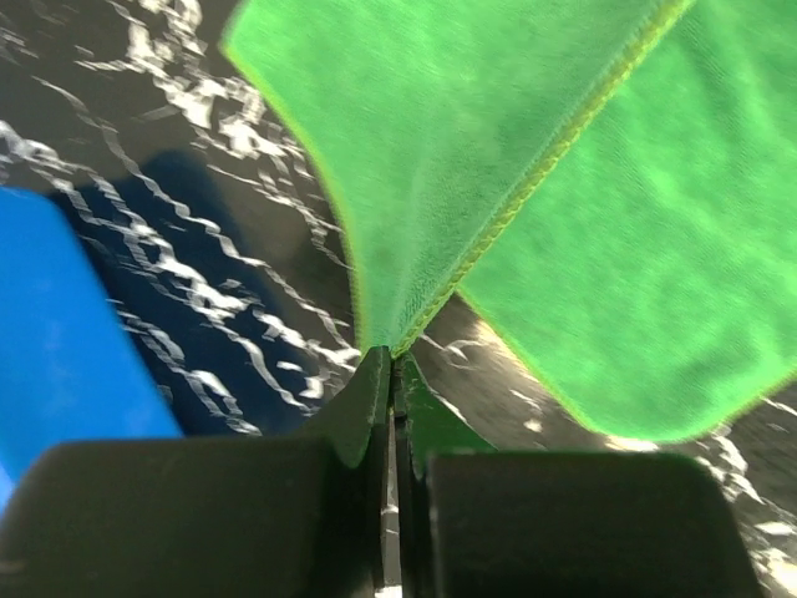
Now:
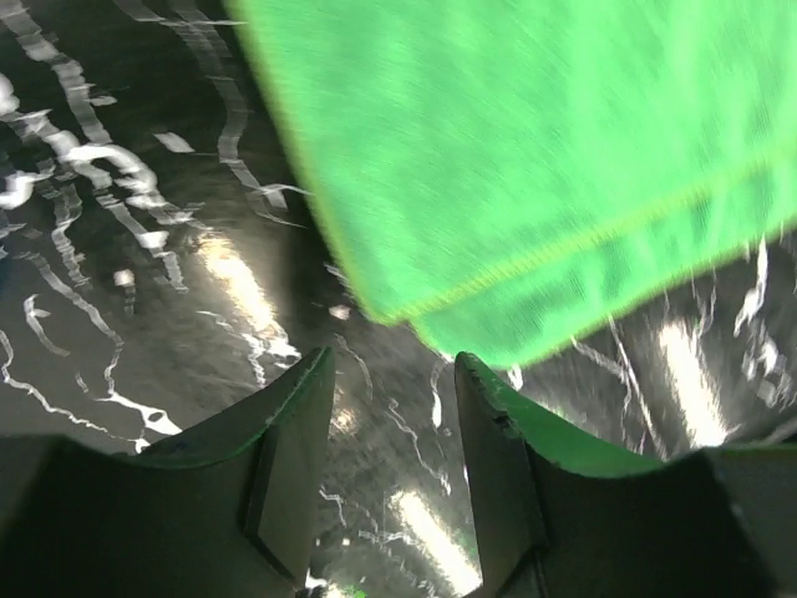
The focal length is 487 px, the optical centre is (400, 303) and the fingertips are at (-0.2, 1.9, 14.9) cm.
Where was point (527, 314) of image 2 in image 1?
[690, 386]
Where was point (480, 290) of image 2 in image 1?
[631, 371]
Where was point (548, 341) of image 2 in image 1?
[722, 410]
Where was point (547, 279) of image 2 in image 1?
[703, 346]
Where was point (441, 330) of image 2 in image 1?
[602, 416]
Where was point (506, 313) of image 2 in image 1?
[667, 388]
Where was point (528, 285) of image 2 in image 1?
[684, 357]
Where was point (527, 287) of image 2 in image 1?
[683, 358]
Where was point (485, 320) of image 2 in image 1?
[646, 400]
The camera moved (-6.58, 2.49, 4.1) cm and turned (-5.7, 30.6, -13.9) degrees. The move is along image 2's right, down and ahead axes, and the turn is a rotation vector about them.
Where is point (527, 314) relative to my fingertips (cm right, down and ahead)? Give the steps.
In image 1: (690, 386)
Lens distortion: small
Without the rotation = (690, 386) rotated by (5.7, -30.6, 13.9) degrees = (384, 357)
Shift in x = 384 - 527 = -143 px
Pixels from centre = 384 - 400 = -16 px
Depth = (focal length * move right - pixels from centre * move ahead) / shift = (487 * (-6.58) - (-16) * 4.1) / (-143) = (-3204.46 - (-65.6)) / (-143) = -3138.86 / (-143) = 22.0 cm
Right of the camera = (x - centre x) * depth / focal length = (527 - 400) * 22.0 / 487 = 5.7 cm
Down from the camera = (y - centre y) * depth / focal length = (314 - 303) * 22.0 / 487 = 0.5 cm
Offset = (right, down, depth) - fingertips = (5.7, 0.5, 22.0) - (-0.2, 1.9, 14.9) = (5.9, -1.4, 7.1) cm
Between the fingers? no
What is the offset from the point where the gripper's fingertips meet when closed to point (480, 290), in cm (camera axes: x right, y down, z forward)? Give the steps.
In image 1: (631, 371)
Lens distortion: small
Without the rotation = (631, 371) rotated by (5.7, -30.6, 13.9) degrees = (342, 336)
Shift in x = 342 - 480 = -138 px
Pixels from centre = 342 - 400 = -58 px
Depth = (focal length * move right - pixels from centre * move ahead) / shift = (487 * (-6.58) - (-58) * 4.1) / (-138) = (-3204.46 - (-237.8)) / (-138) = -2966.66 / (-138) = 21.5 cm
Right of the camera = (x - centre x) * depth / focal length = (480 - 400) * 21.5 / 487 = 3.5 cm
Down from the camera = (y - centre y) * depth / focal length = (290 - 303) * 21.5 / 487 = -0.6 cm
Offset = (right, down, depth) - fingertips = (3.5, -0.6, 21.5) - (-0.2, 1.9, 14.9) = (3.7, -2.5, 6.6) cm
Between the fingers? no
